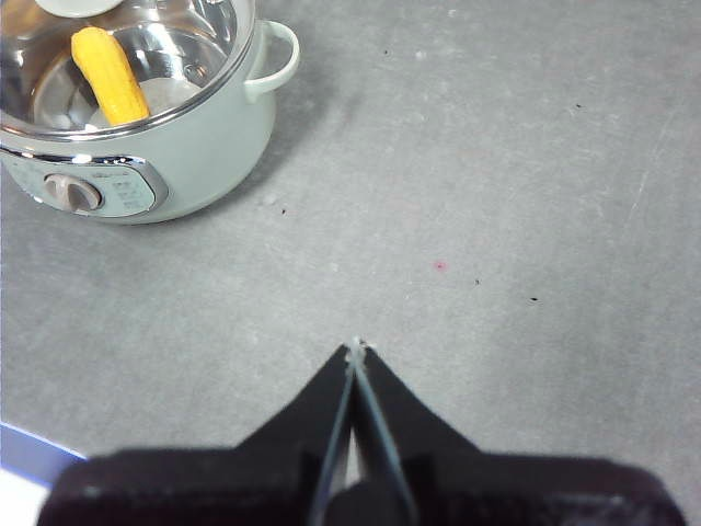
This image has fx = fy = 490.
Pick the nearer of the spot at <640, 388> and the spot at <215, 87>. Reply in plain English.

The nearer one is the spot at <215, 87>.

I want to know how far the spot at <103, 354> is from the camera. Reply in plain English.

It's 0.413 meters away.

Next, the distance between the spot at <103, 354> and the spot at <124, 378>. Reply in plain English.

Close to 0.028 meters.

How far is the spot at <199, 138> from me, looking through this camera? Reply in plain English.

The camera is 0.381 meters from the spot at <199, 138>.

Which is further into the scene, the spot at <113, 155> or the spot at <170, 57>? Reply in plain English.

That would be the spot at <170, 57>.

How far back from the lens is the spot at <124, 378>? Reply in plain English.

That's 0.407 meters.

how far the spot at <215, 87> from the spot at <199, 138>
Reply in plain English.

Close to 0.041 meters.

